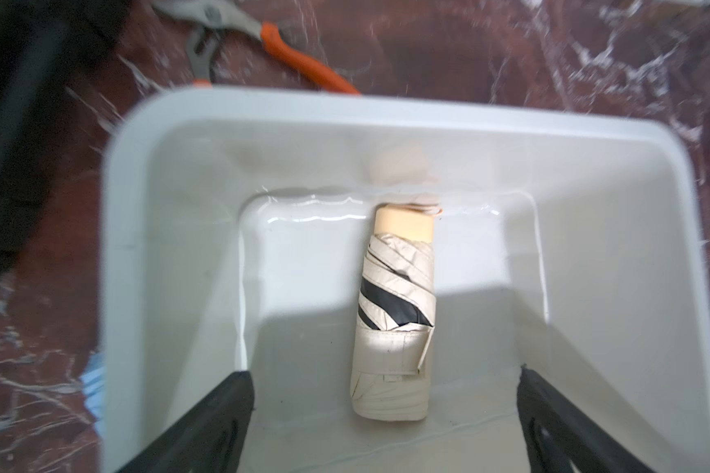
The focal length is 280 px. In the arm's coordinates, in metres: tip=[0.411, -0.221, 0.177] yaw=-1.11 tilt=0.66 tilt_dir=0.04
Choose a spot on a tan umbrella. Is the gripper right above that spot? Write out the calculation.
Tan umbrella: at (395, 322)
Where the gripper would land: (329, 311)
Gap right in the image: about 0.047 m
Gap up in the image: about -0.006 m
Image right, in the arm's axes = (cos(yaw), sin(yaw)) = (cos(-1.11), sin(-1.11)) = (0.445, -0.896)
Image up, in the arm's axes = (-sin(yaw), cos(yaw)) = (0.896, 0.445)
Move = gap right * image right + gap up * image up = 0.047 * (0.445, -0.896) + (-0.006) * (0.896, 0.445) = (0.016, -0.045) m
Goal = tip + move = (0.411, -0.221) + (0.016, -0.045) = (0.427, -0.266) m
Length of the move = sqrt(0.016^2 + (-0.045)^2) = 0.048 m
Lined up (within 0.02 m)? 0.048 >= 0.02, so no
